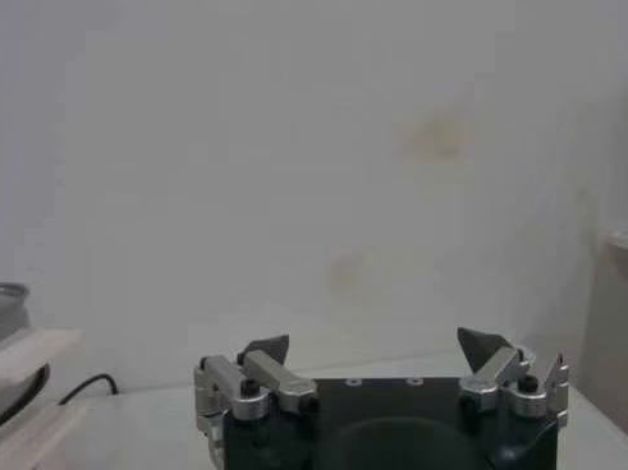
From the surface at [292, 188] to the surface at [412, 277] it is two hundred eighteen millimetres.
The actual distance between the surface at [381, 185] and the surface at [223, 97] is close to two hundred forty-four millimetres.
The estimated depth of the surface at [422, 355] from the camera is six hundred twenty-nine millimetres.
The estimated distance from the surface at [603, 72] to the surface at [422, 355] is four hundred ninety millimetres.
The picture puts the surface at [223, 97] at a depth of five hundred seventy-six millimetres.
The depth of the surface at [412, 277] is six hundred thirteen millimetres.
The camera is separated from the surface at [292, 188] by five hundred ninety-four millimetres.
